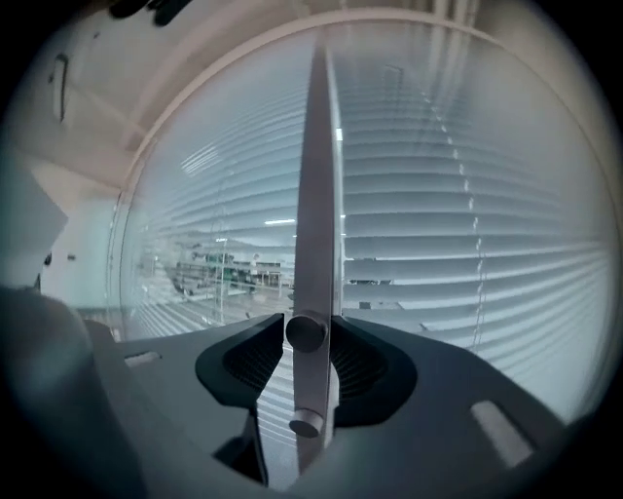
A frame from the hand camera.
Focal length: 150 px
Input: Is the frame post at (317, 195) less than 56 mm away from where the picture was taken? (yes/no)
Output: no
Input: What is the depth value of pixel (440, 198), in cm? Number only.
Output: 11.9
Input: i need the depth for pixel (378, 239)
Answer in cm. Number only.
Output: 13.5
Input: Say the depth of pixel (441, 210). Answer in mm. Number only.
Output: 118
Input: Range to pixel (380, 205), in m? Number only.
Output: 0.137
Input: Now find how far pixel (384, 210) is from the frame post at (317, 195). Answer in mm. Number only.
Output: 68
